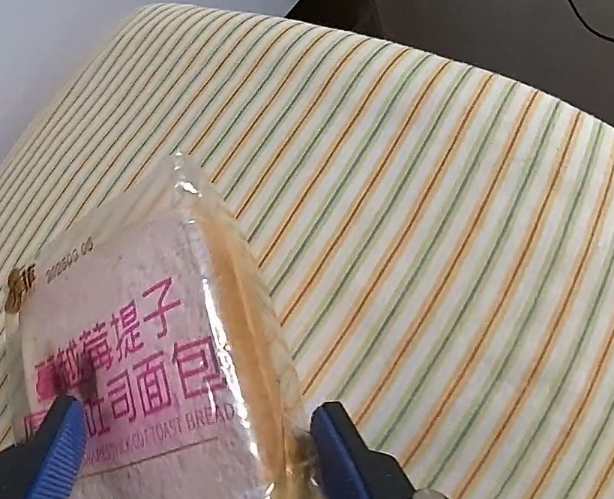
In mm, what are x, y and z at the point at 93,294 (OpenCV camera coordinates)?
(-56, 12, 113)

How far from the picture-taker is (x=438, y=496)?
0.255 ft

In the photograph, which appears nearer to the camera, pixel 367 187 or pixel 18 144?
pixel 367 187

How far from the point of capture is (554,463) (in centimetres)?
10.6

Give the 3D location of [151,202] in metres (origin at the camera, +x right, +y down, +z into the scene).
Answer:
(-0.041, -0.013, 0.118)

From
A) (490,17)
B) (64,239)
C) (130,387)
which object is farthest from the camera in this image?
(490,17)

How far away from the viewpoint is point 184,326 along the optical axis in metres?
0.101

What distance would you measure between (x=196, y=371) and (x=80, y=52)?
0.823 ft

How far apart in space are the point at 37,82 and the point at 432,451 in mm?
283

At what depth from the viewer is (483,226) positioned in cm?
13.9

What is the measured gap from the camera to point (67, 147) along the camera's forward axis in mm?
211

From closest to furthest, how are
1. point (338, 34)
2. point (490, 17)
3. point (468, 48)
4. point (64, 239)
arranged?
point (64, 239) → point (338, 34) → point (490, 17) → point (468, 48)

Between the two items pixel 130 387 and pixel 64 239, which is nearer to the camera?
pixel 130 387

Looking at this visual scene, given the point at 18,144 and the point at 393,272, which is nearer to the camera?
the point at 393,272

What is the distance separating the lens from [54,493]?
0.241 ft

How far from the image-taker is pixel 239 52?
7.94 inches

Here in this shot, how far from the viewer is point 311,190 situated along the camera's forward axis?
0.528ft

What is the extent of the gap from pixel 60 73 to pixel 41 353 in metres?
0.212

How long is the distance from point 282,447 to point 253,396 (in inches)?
0.52

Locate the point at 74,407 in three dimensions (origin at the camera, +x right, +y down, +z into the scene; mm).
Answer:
(-54, 38, 95)

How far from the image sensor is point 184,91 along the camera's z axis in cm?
20.1

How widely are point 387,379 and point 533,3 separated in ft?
1.456

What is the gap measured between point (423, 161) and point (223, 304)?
8.9 cm
